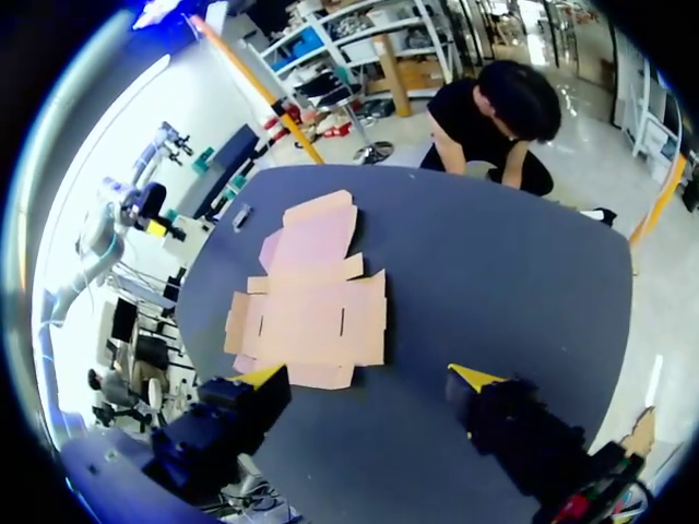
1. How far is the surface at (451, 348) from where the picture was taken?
276 mm
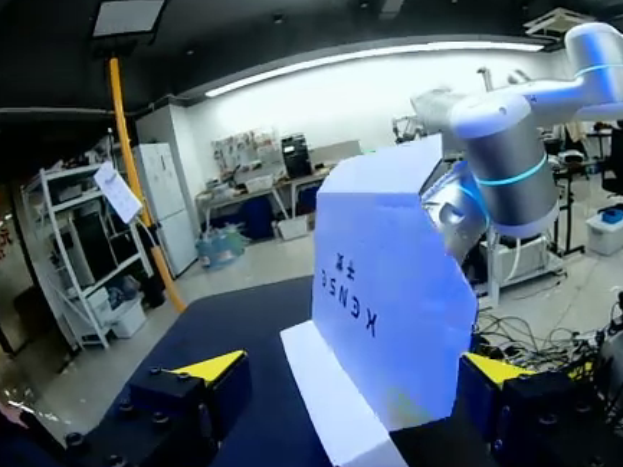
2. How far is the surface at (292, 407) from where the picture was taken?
377 mm
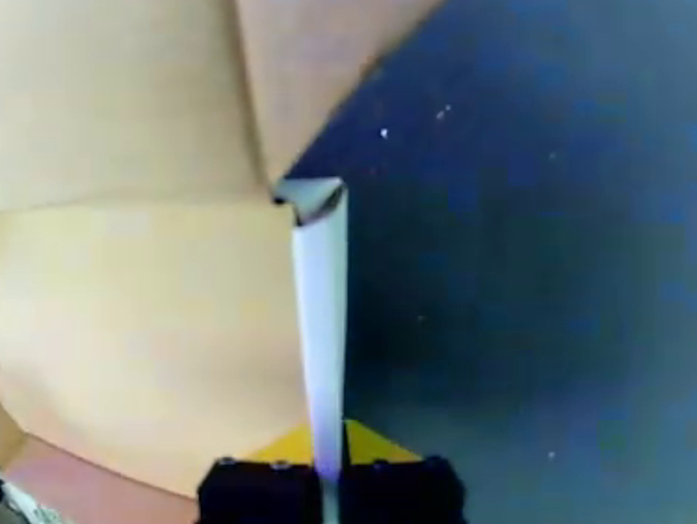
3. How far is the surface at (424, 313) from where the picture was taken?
139 mm
